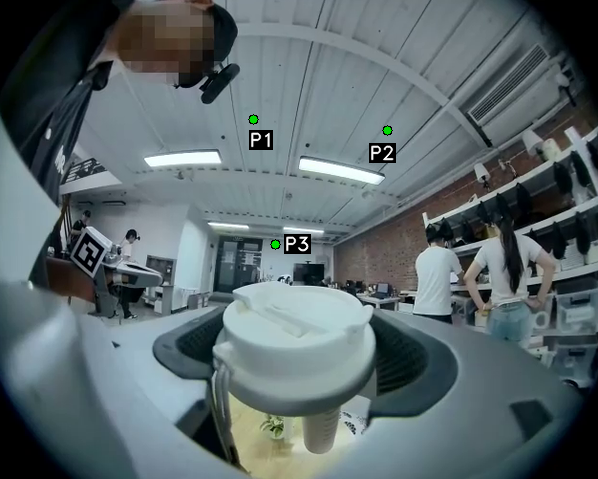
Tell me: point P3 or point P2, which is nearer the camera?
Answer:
Point P2
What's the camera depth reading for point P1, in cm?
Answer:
About 151cm
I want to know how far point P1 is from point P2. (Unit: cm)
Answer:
About 179cm
